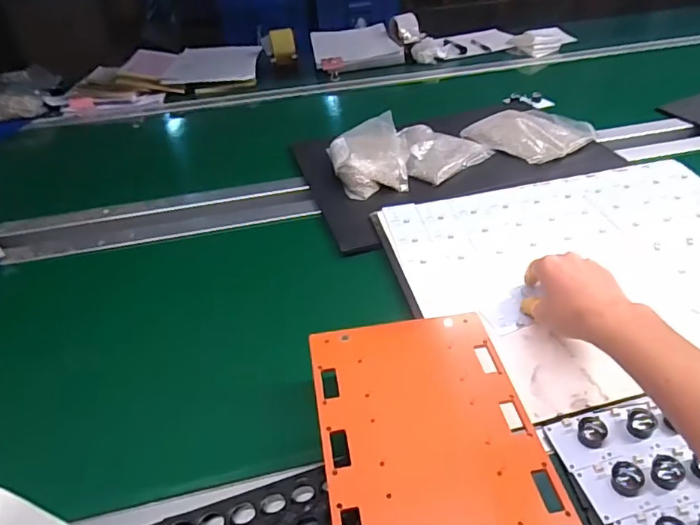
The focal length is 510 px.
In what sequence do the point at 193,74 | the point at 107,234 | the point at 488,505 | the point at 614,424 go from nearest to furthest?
the point at 488,505 < the point at 614,424 < the point at 107,234 < the point at 193,74

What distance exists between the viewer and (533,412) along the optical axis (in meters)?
0.444

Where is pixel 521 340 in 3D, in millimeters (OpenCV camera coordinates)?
(176, 80, 510)

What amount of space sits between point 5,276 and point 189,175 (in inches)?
20.42

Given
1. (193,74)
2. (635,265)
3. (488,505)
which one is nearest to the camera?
(488,505)

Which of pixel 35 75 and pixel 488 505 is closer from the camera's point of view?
pixel 488 505

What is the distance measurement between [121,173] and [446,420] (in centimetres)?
98.8

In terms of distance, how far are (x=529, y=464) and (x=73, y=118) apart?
1148mm

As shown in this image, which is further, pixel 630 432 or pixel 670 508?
pixel 630 432

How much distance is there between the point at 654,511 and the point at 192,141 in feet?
3.629

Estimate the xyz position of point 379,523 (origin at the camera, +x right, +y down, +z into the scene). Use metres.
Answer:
(0.020, 0.171, 0.333)

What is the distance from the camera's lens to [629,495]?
0.372 meters

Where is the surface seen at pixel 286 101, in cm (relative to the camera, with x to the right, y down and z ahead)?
(-14.6, -37.8, 121.1)

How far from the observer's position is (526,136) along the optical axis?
813 millimetres

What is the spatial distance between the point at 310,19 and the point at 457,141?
1802 mm

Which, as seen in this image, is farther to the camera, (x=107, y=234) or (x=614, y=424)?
(x=107, y=234)

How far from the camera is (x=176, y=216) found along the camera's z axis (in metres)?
0.789

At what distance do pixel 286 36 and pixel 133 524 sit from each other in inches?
45.70

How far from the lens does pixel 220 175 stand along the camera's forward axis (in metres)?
1.220

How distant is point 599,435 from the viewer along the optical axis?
16.07 inches

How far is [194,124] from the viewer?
1.170 metres

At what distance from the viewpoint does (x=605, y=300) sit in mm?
411

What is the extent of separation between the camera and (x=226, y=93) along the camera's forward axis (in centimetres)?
122.1
